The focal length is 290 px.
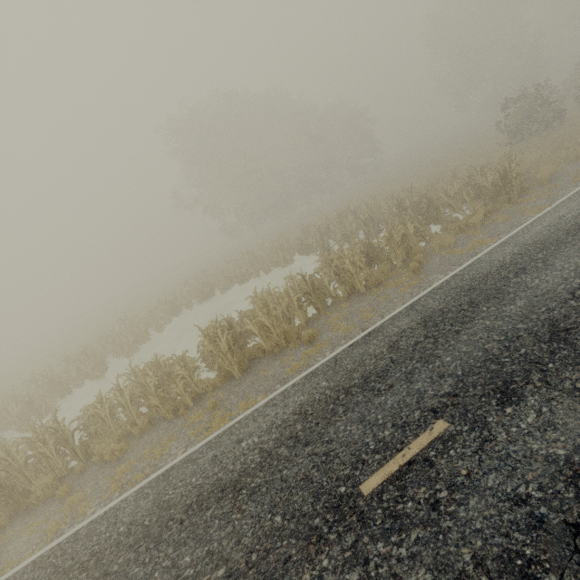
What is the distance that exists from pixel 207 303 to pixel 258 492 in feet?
62.1

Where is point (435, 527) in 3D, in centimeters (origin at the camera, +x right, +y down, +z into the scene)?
(183, 299, 365)

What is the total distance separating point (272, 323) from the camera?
9.88 meters

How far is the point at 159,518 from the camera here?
5.65 m

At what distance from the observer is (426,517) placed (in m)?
3.78

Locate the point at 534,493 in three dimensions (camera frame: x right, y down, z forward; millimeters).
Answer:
(2976, 2479, 3533)

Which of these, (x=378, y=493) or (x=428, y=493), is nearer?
(x=428, y=493)

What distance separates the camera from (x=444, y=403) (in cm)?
512

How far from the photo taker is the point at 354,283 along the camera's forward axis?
1123 cm

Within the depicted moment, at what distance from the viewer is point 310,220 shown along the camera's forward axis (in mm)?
34562

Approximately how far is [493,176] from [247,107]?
32.2 m

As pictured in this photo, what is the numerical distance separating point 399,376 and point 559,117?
87.1ft

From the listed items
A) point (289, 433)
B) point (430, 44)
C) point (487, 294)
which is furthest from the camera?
point (430, 44)

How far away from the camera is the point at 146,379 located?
10.8 meters

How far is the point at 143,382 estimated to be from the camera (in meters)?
10.6

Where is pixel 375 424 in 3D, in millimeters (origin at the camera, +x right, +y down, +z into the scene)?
(1584, 2489, 5363)

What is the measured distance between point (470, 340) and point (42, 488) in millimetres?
12062

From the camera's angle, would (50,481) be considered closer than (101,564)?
No

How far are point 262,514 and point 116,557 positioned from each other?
301cm

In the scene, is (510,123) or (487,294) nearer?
(487,294)

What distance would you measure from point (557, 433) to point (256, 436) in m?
5.28

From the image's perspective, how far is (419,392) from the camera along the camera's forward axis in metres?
5.57

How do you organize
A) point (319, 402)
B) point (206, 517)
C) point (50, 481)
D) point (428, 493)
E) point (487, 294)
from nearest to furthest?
point (428, 493)
point (206, 517)
point (319, 402)
point (487, 294)
point (50, 481)
